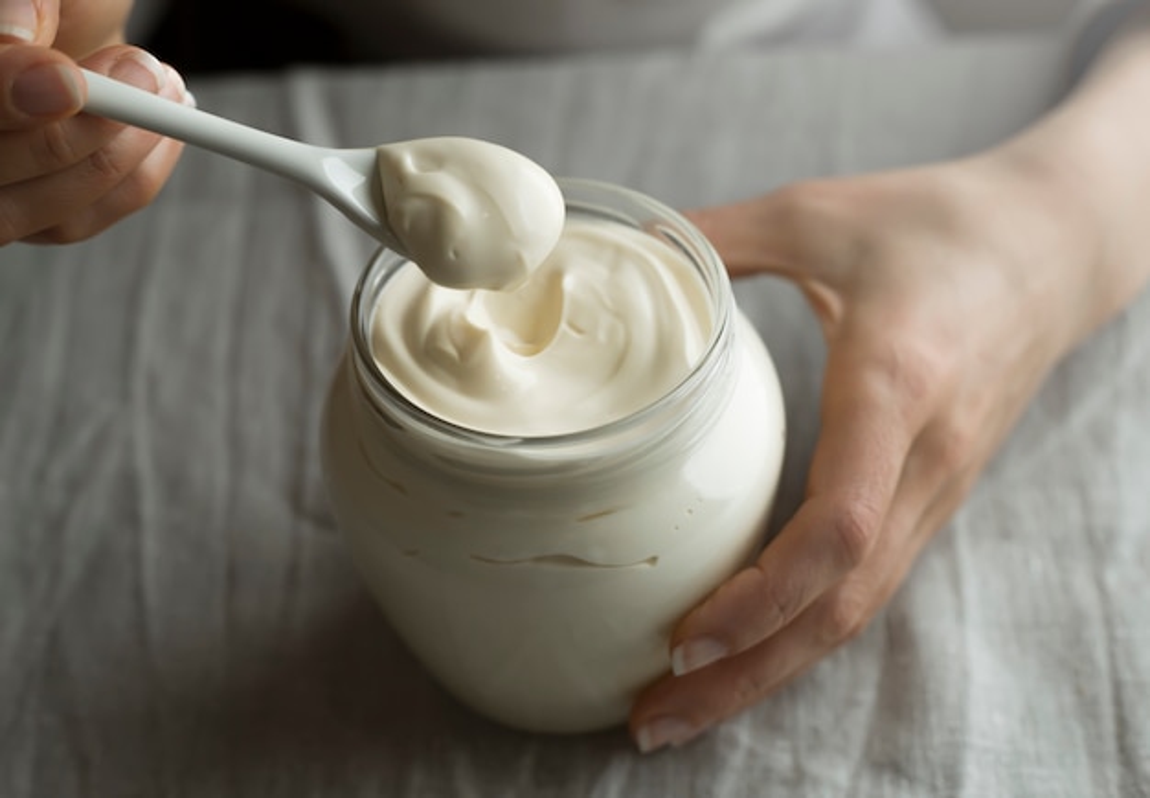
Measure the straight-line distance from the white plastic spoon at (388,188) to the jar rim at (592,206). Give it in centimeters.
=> ~6.3 cm
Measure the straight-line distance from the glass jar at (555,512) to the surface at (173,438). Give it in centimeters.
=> ~15.9 cm
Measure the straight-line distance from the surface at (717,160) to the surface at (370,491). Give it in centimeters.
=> ~20.4 cm
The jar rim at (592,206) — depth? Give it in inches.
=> The camera is 17.0 in from the jar rim at (592,206).
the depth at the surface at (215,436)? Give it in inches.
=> About 19.6 in from the camera.
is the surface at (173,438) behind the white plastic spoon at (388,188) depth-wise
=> yes
